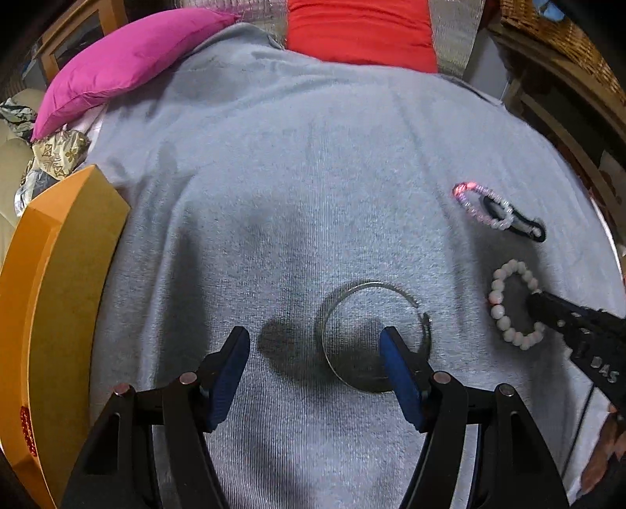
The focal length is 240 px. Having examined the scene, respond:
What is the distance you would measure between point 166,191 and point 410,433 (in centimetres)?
25.0

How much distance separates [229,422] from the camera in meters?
0.105

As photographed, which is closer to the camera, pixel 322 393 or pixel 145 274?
pixel 322 393

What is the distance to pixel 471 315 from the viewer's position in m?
0.124

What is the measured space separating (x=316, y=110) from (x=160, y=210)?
7.64 inches

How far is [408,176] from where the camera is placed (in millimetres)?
176

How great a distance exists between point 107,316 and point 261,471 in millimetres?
146

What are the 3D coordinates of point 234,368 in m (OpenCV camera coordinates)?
(-0.032, 0.041, 0.090)

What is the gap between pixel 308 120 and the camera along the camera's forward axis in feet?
0.715

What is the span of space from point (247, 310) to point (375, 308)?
72mm

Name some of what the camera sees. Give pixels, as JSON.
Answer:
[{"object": "red bead bracelet", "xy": [27, 430]}, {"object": "silver bangle", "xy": [333, 309]}]

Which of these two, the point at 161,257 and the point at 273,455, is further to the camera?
the point at 161,257

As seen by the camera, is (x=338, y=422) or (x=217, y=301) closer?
(x=338, y=422)

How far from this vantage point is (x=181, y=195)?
0.173 metres

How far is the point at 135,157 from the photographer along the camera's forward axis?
0.705 ft

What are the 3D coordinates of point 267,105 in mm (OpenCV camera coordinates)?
(-55, -200, 242)

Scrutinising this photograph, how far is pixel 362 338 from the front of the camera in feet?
0.405

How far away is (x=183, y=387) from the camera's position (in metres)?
0.067
